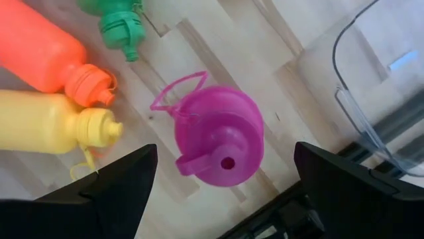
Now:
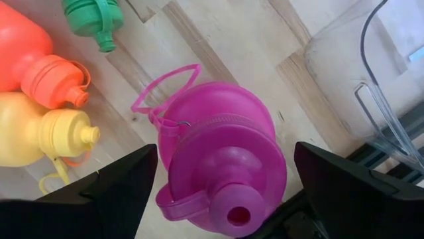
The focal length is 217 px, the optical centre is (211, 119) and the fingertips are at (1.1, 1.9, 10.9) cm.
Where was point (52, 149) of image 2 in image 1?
[86, 140]
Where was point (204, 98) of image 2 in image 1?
[209, 97]
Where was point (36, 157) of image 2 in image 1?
[71, 147]
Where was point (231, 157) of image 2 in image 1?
[226, 134]
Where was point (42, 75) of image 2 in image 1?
[81, 80]
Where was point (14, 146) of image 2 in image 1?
[57, 137]
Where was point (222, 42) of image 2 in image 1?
[227, 53]
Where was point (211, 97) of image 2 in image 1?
[215, 97]
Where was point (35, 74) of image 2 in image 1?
[76, 79]
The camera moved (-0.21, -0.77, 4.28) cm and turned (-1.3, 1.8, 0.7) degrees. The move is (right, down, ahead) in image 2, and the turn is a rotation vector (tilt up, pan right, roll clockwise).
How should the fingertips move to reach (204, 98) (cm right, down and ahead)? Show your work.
Match in image 1: (209, 97)
Lens distortion: small
Corrected for the turn = (209, 97) rotated by (1.3, -1.8, -0.7) degrees = (202, 92)
Shift in y = 92 - 98 = -6 px, too small to triangulate
Estimated depth ~ 12.3 cm
Right of the camera = (x - centre x) * depth / focal length = (204 - 211) * 12.3 / 217 = -0.4 cm
Down from the camera = (y - centre y) * depth / focal length = (98 - 119) * 12.3 / 217 = -1.2 cm
From the fingertips = (right, down, depth) - fingertips = (-0.4, -1.2, 12.3) - (1.1, 1.9, 10.9) = (-1.5, -3.1, 1.4) cm
Between the fingers? no
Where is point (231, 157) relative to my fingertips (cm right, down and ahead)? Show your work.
Match in image 1: (226, 134)
Lens distortion: small
Corrected for the turn = (226, 134) rotated by (1.3, -1.8, -0.7) degrees = (219, 129)
Shift in y = 129 - 157 = -28 px
Pixels from centre = 129 - 119 = 10 px
Depth = (focal length * move down - pixels from centre * move ahead) / shift = (217 * (-0.77) - 10 * 4.28) / (-28) = (-167.09 - 42.8) / (-28) = -209.89 / (-28) = 7.5 cm
Right of the camera = (x - centre x) * depth / focal length = (231 - 211) * 7.5 / 217 = 0.7 cm
Down from the camera = (y - centre y) * depth / focal length = (157 - 119) * 7.5 / 217 = 1.3 cm
From the fingertips = (right, down, depth) - fingertips = (0.7, 1.3, 7.5) - (1.1, 1.9, 10.9) = (-0.4, -0.6, -3.4) cm
Between the fingers? maybe
